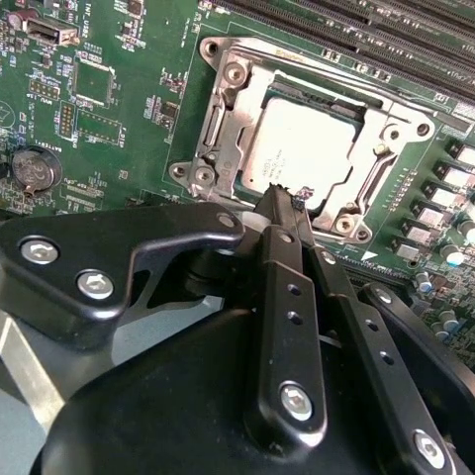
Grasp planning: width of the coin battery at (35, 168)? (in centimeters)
Around 2.4cm, I'd say.
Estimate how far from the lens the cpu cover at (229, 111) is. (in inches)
The camera is 6.4in from the cpu cover at (229, 111).
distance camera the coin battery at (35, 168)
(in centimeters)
Approximately 18.3cm.
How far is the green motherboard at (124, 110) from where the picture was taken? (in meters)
The camera is 0.171m from the green motherboard at (124, 110).
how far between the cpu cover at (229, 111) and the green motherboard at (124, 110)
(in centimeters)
Looks like 4.8cm.
